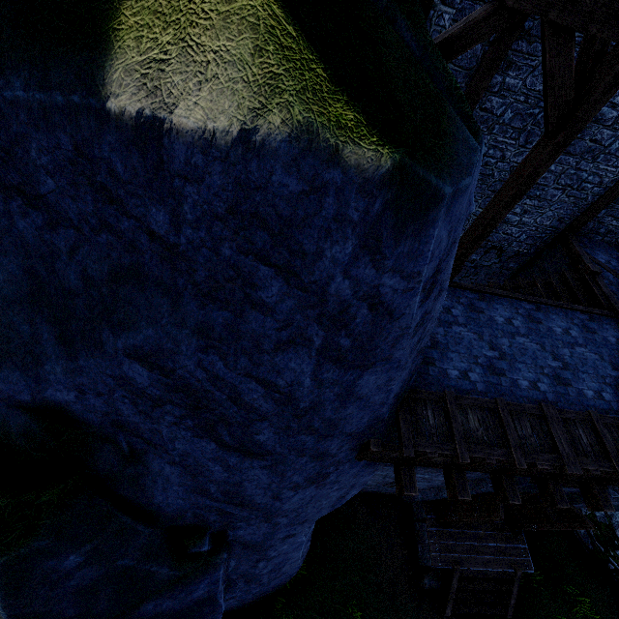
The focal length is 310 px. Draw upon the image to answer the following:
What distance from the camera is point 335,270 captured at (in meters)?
2.76

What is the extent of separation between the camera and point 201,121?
7.25 ft

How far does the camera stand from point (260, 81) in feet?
7.22

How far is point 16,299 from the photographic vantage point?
308cm

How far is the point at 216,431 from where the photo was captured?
12.7 ft

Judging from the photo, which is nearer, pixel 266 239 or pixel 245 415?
pixel 266 239

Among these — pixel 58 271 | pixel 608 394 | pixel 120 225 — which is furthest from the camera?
pixel 608 394

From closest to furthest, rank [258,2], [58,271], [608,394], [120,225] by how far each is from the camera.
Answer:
[258,2], [120,225], [58,271], [608,394]

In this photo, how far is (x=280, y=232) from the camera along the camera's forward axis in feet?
8.46

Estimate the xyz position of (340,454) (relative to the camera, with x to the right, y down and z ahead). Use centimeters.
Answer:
(50, 230, 492)

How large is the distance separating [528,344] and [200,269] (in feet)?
22.8

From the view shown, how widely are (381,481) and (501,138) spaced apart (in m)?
8.98

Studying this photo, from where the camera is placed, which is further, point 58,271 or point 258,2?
point 58,271

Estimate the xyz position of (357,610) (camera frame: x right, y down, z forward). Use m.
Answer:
(1.24, 7.80, 8.02)

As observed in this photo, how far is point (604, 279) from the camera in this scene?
8.77 meters

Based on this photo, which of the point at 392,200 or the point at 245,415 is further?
the point at 245,415

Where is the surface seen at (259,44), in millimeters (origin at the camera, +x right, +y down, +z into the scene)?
(-355, -1883, 2203)

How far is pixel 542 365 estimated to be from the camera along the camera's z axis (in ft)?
21.0

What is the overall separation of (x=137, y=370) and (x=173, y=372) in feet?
1.22

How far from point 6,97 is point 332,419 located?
4416 millimetres

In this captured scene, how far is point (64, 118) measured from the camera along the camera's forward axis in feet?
7.69

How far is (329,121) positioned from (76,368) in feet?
11.4

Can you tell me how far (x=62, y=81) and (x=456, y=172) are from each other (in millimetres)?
3263
